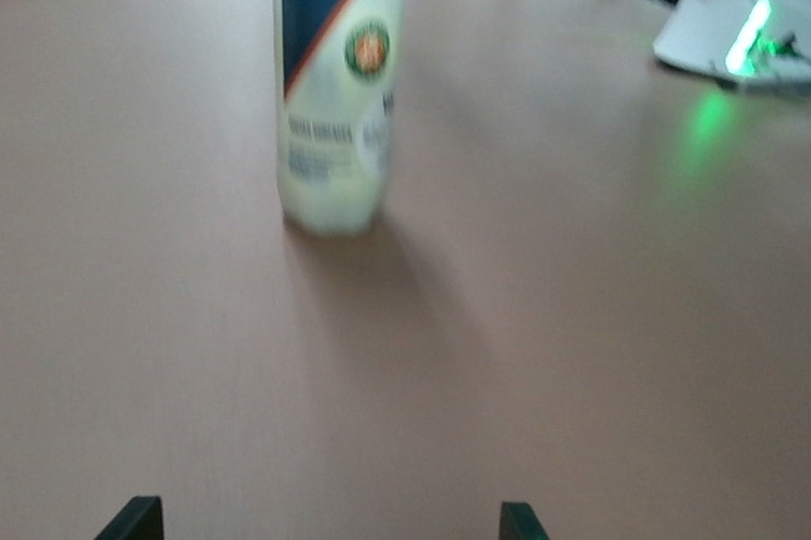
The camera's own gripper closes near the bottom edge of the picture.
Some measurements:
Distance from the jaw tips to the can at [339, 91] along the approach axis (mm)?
Still 172 millimetres.
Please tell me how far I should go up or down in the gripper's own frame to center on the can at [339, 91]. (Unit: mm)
Roughly 175 millimetres up.
